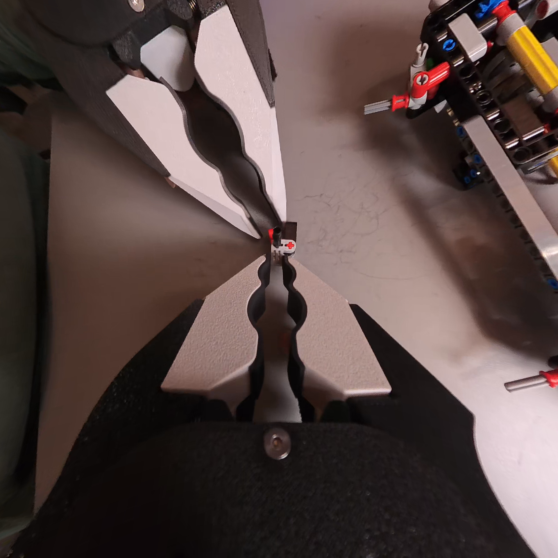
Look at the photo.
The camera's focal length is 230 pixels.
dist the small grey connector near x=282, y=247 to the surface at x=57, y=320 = 19.2 cm
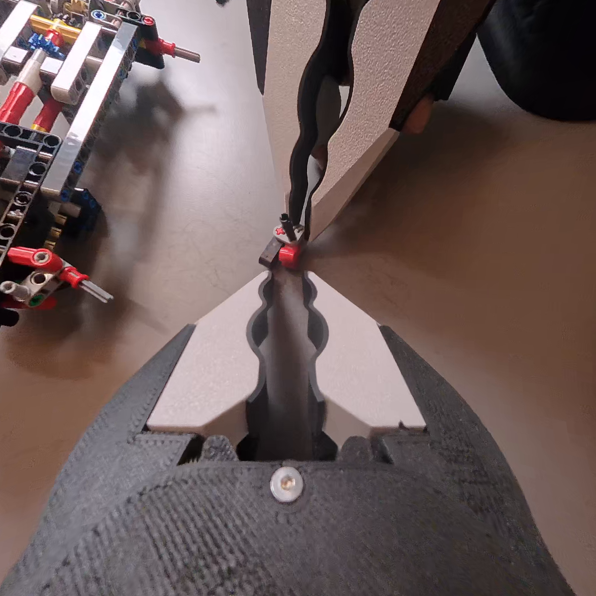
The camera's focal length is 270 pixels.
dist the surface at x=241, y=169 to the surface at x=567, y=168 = 21.1 cm
